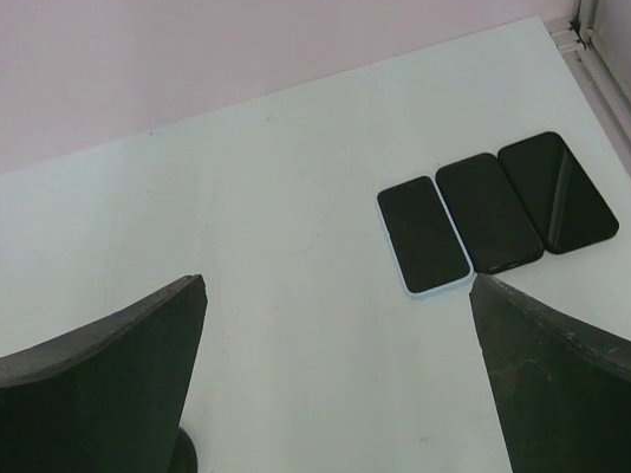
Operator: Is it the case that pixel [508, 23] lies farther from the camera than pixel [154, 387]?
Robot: Yes
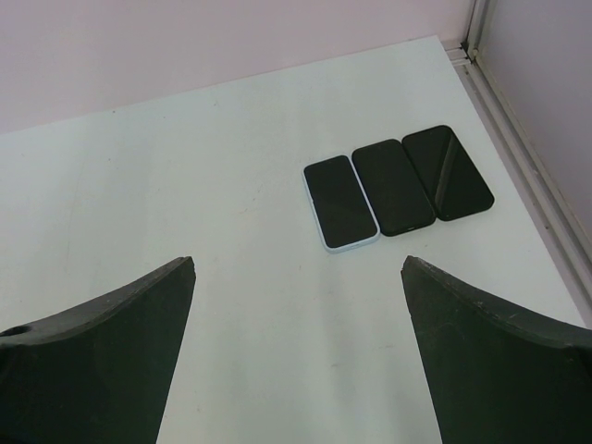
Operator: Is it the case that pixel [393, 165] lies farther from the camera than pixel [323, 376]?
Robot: Yes
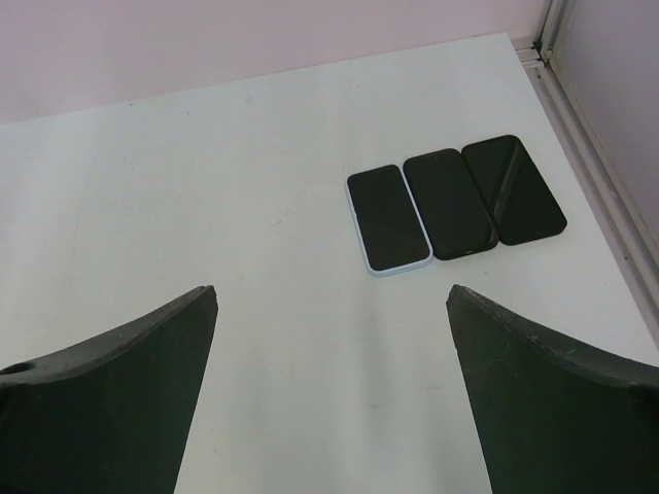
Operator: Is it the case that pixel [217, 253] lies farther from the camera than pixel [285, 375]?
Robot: Yes
